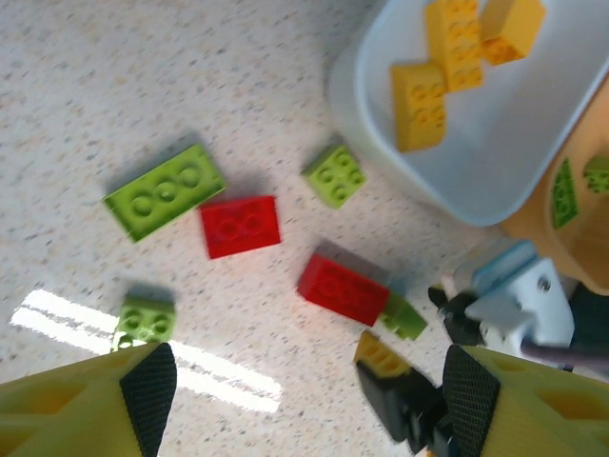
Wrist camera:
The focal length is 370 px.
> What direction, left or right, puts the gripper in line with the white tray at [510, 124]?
right
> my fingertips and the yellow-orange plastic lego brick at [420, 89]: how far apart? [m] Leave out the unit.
0.228
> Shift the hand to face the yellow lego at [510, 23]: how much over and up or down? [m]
0.143 right, then 0.084 up
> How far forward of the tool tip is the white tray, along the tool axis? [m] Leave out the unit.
0.238
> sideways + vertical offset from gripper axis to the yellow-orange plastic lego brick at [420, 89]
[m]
0.077 right, then 0.041 up
